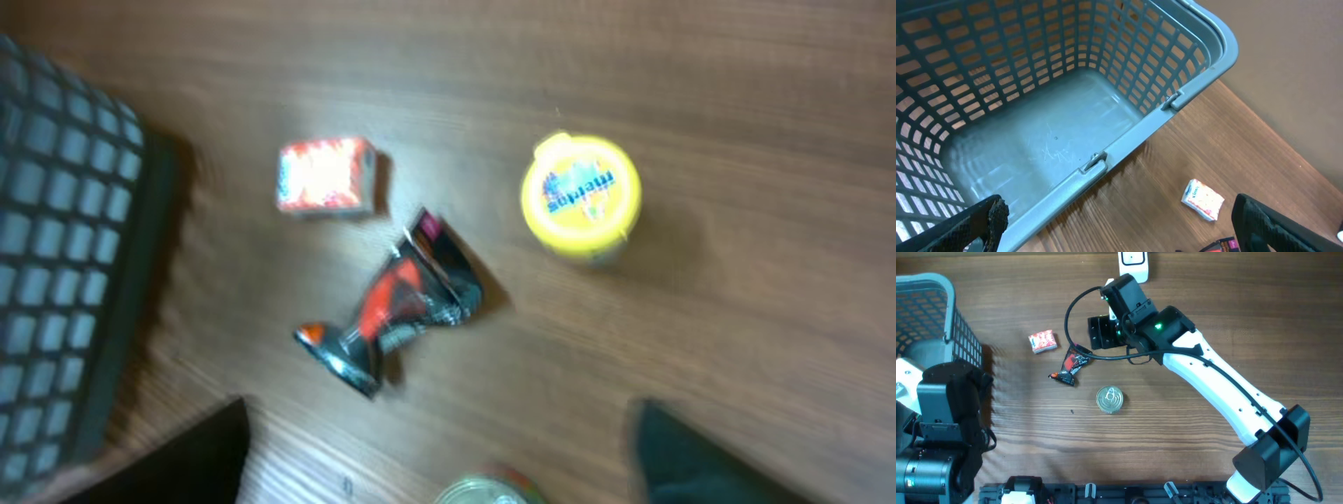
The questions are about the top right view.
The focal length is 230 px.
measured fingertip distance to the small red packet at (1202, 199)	15.6 in.
